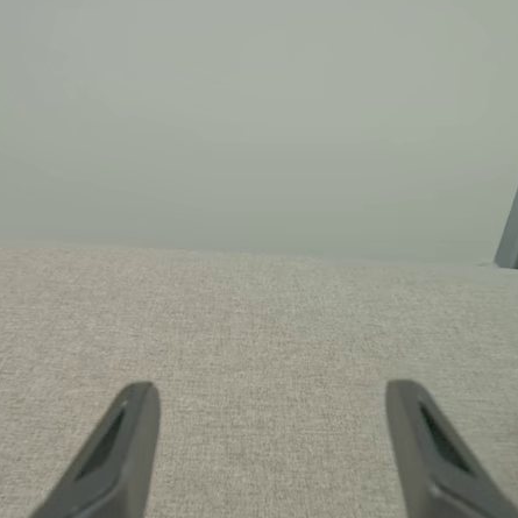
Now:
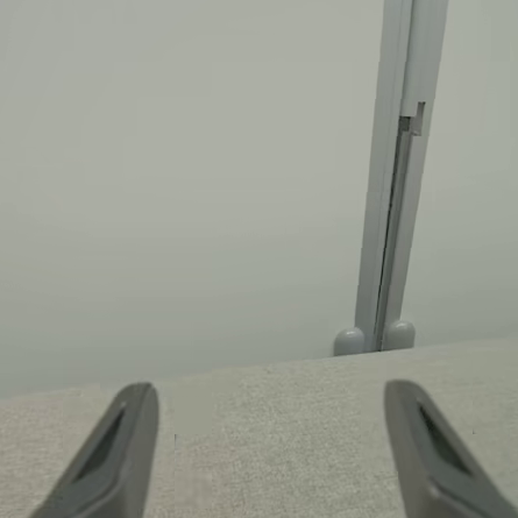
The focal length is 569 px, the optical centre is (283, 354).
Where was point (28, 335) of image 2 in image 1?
[192, 218]
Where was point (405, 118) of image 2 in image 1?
out of view
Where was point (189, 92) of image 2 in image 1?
out of view
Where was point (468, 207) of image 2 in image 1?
out of view
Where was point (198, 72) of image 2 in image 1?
out of view
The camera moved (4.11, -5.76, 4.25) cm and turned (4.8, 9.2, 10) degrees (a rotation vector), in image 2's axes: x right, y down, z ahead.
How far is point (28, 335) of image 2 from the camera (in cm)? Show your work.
Match in image 1: (192, 218)
Lens distortion: small
Without the rotation = (192, 218) rotated by (-4.8, -9.2, -10) degrees = (78, 289)
Disparity in x = 78 - 28 = 50 px
Pixels from centre = 78 - 283 = -205 px
Depth = (focal length * move right - pixels from centre * move ahead) / disparity = (569 * 4.11 - (-205) * 4.25) / 50 = (2338.59 - (-871.25)) / 50 = 3209.84 / 50 = 64.2 cm
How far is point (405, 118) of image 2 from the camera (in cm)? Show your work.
Match in image 1: out of view, so can't triangulate
Depth by eye: about 62.9 cm
